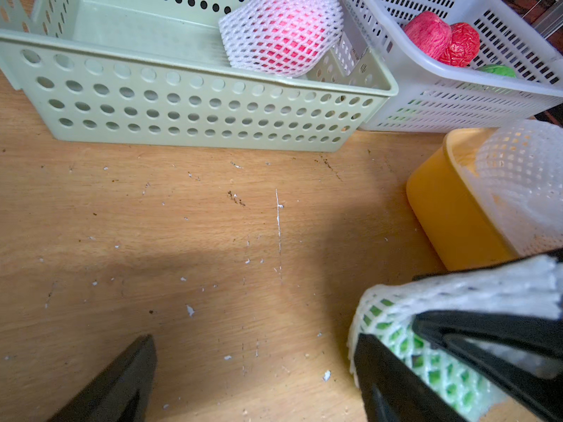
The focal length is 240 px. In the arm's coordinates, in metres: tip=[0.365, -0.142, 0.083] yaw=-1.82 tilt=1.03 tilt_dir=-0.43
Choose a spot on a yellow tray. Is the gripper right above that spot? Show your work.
Yellow tray: pixel (446, 219)
Spot straight below the gripper: (217, 353)
Error right in the image ≈ 0.205 m
Error up in the image ≈ 0.106 m
Image right, in the arm's axes = (cos(yaw), sin(yaw)) = (cos(-1.82), sin(-1.82)) = (-0.247, -0.969)
Image up, in the arm's axes = (-sin(yaw), cos(yaw)) = (0.969, -0.247)
Move = error right × image right + error up × image up = 0.205 × (-0.247, -0.969) + 0.106 × (0.969, -0.247) = (0.052, -0.225) m
Goal = tip + move = (0.365, -0.142) + (0.052, -0.225) = (0.417, -0.367) m
Length of the move = √(0.052² + (-0.225)²) = 0.231 m
Lined up (within 0.02 m)? 0.231 ≥ 0.02, so no
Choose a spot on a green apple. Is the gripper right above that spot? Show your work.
Green apple: pixel (413, 350)
Spot straight below the gripper: (217, 353)
Error right in the image ≈ 0.107 m
Error up in the image ≈ 0.000 m
Image right, in the arm's axes = (cos(yaw), sin(yaw)) = (cos(-1.82), sin(-1.82)) = (-0.247, -0.969)
Image up, in the arm's axes = (-sin(yaw), cos(yaw)) = (0.969, -0.247)
Move = error right × image right + error up × image up = 0.107 × (-0.247, -0.969) + 0.000 × (0.969, -0.247) = (-0.026, -0.104) m
Goal = tip + move = (0.365, -0.142) + (-0.026, -0.104) = (0.339, -0.246) m
Length of the move = √((-0.026)² + (-0.104)²) = 0.107 m
Lined up (within 0.02 m)? 0.107 ≥ 0.02, so no
